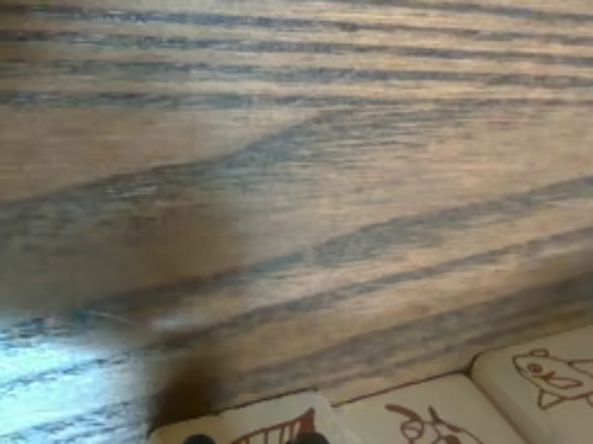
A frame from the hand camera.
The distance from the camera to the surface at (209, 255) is 10.0 cm.
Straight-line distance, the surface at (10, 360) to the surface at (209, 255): 3.0 cm.
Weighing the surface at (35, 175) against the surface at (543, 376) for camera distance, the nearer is the surface at (35, 175).
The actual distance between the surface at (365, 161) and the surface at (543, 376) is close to 5.7 cm.
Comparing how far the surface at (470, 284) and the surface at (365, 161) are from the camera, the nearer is the surface at (365, 161).
